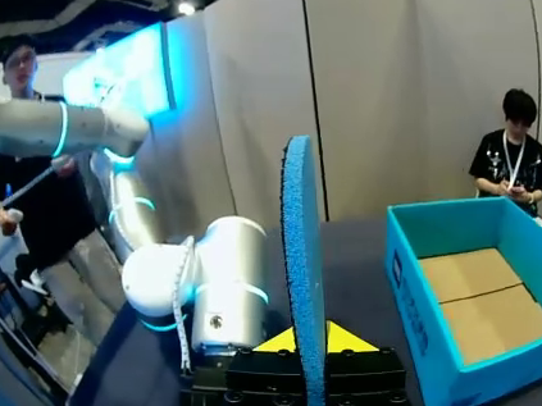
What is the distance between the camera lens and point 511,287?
358 millimetres

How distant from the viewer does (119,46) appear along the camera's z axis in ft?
4.883

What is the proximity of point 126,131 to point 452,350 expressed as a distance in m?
0.665

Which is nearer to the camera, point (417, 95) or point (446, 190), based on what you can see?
point (417, 95)

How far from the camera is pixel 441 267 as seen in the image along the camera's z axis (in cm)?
48.5

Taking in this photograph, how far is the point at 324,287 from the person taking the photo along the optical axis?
20.76 inches

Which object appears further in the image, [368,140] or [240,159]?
[240,159]

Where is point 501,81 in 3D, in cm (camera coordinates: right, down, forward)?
(131.8, -78.6, 104.9)

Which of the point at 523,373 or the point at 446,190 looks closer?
the point at 523,373

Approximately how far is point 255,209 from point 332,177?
663mm

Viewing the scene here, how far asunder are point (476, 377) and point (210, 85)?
1986mm

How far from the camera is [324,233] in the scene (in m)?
0.725

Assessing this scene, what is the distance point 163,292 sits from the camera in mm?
318

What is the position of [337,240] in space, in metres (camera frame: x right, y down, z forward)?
(0.173, 0.097, 0.685)

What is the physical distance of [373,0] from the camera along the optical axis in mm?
1136

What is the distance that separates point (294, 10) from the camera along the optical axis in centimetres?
117.4

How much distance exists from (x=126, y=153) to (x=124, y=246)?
0.229 meters

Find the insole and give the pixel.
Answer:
[300, 241]
